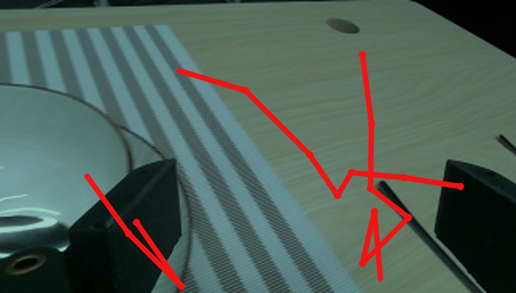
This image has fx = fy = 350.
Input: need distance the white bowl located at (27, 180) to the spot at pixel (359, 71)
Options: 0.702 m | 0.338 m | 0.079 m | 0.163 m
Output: 0.338 m
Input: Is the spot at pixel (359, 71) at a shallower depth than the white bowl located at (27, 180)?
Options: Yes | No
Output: No
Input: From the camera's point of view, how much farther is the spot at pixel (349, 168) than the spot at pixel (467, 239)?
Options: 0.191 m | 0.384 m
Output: 0.191 m
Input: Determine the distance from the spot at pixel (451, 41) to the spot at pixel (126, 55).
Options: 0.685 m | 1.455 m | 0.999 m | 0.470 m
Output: 0.470 m
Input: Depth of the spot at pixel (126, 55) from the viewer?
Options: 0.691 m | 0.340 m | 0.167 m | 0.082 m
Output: 0.340 m
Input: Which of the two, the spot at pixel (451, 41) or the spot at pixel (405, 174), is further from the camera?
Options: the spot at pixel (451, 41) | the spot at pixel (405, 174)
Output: the spot at pixel (451, 41)
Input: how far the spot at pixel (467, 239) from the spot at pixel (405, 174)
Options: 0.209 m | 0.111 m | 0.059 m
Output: 0.209 m
